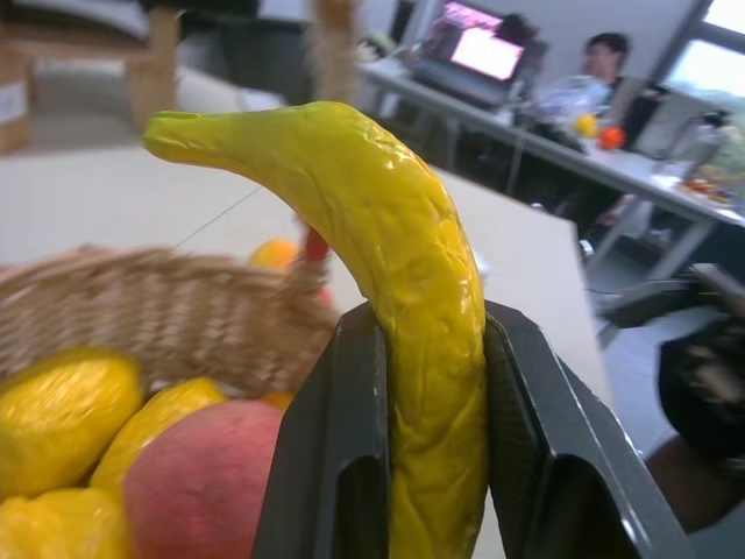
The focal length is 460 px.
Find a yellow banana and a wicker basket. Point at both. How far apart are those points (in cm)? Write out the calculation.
Yellow banana: pixel (391, 292), depth ≈ 8.0 cm
Wicker basket: pixel (176, 320), depth ≈ 24.4 cm
Gap across the image ≈ 11.0 cm
Depth gap = 24.4 − 8.0 = 16.4 cm
Distance = √(gap across the image² + depth gap²) = √(11.0² + 16.4²) = 19.7 cm
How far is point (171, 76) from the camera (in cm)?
54.5
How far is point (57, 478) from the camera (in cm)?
18.2
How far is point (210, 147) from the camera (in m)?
0.106
